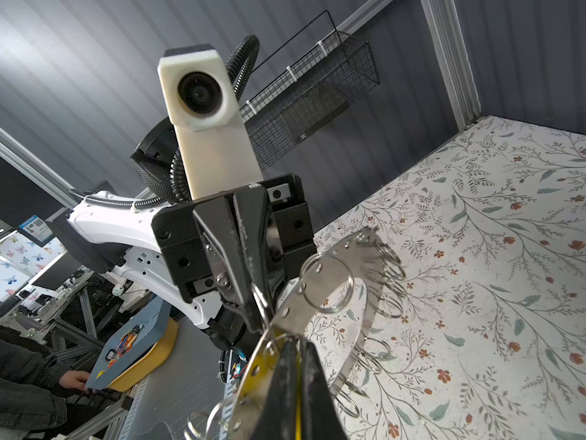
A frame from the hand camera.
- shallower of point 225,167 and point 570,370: Point 225,167.
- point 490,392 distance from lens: 0.30 metres.
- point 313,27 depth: 0.57 metres.
